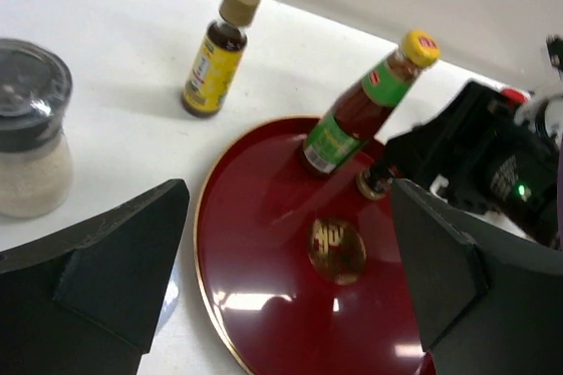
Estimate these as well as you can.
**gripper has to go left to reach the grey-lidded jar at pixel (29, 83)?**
Yes.

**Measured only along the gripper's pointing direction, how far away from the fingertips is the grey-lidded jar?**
Approx. 8.1 centimetres.

